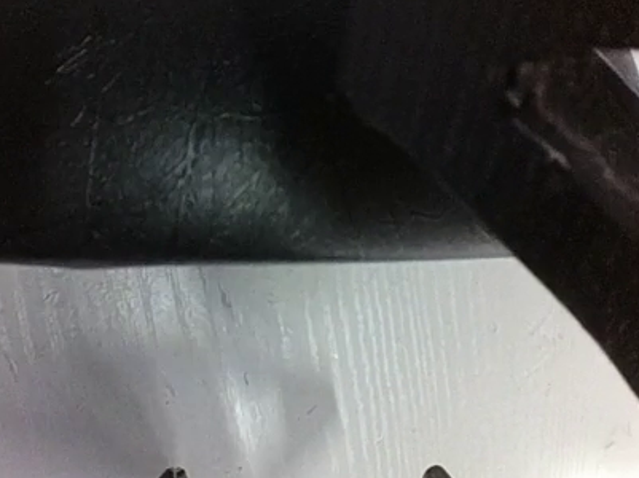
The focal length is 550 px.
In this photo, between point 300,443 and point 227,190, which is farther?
point 300,443

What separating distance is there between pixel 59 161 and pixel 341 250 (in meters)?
0.036

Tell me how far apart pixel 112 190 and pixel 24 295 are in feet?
0.146

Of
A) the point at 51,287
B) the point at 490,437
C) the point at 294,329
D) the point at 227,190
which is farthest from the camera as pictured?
the point at 490,437

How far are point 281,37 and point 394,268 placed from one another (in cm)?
7.1

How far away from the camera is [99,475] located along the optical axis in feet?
0.307

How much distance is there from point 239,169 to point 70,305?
49mm

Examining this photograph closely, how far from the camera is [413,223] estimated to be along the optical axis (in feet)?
0.243

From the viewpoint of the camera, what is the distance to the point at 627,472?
0.191 meters

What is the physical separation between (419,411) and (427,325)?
22 mm

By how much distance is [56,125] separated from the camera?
5.2cm

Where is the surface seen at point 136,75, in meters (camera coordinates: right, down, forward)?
(-0.020, -0.018, 0.055)

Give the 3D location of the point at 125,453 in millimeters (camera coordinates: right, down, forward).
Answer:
(-37, 42, 96)

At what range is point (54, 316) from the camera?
0.289ft

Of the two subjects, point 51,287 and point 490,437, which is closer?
point 51,287

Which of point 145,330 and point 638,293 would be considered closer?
point 638,293

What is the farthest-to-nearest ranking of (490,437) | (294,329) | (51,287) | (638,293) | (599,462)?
(599,462) > (490,437) > (294,329) > (51,287) > (638,293)

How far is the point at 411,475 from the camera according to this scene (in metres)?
0.131

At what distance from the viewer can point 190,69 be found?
58 millimetres

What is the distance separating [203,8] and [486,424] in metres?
0.130

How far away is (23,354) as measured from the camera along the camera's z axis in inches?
3.38

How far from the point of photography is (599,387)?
0.171 meters

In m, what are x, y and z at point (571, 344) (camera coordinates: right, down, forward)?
(0.080, 0.034, 0.159)
